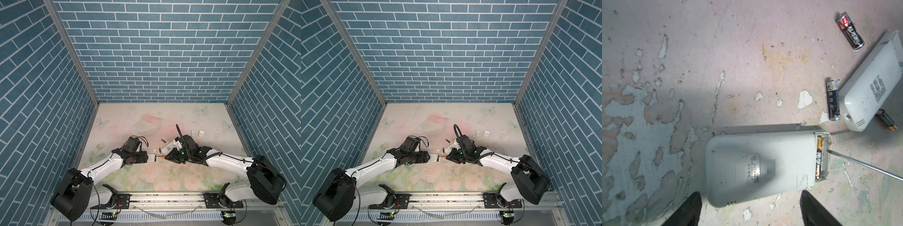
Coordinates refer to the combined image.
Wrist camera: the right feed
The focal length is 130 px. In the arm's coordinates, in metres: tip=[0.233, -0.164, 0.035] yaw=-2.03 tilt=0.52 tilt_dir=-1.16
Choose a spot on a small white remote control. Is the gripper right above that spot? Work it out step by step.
Small white remote control: pixel (759, 166)
Going straight down, the gripper lands at: (743, 188)
Offset right in the picture ≈ 0.014 m
Offset up in the picture ≈ 0.015 m
Picture right, in the arm's axes = (cos(yaw), sin(yaw)) = (cos(-2.03), sin(-2.03)) = (-0.443, -0.896)
Picture up, in the arm's axes = (-sin(yaw), cos(yaw)) = (0.896, -0.443)
Move = offset right × picture right + offset up × picture up = 0.014 × (-0.443, -0.896) + 0.015 × (0.896, -0.443) = (0.007, -0.019) m
Goal = tip + move = (0.233, -0.164) + (0.007, -0.019) = (0.240, -0.183) m
Length of the move = √(0.007² + (-0.019)²) = 0.02025 m
Lined up (within 0.02 m)? 0.02025 ≥ 0.02, so no
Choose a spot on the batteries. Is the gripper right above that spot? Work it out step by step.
Batteries: pixel (819, 160)
Going straight down, the gripper lands at: (743, 188)
Offset right in the picture ≈ 0.086 m
Offset up in the picture ≈ 0.010 m
Picture right, in the arm's axes = (cos(yaw), sin(yaw)) = (cos(-2.03), sin(-2.03)) = (-0.443, -0.896)
Picture up, in the arm's axes = (-sin(yaw), cos(yaw)) = (0.896, -0.443)
Move = offset right × picture right + offset up × picture up = 0.086 × (-0.443, -0.896) + 0.010 × (0.896, -0.443) = (-0.029, -0.081) m
Goal = tip + move = (0.233, -0.164) + (-0.029, -0.081) = (0.204, -0.245) m
Length of the move = √((-0.029)² + (-0.081)²) = 0.086 m
Lined up (within 0.02 m)? 0.086 ≥ 0.02, so no
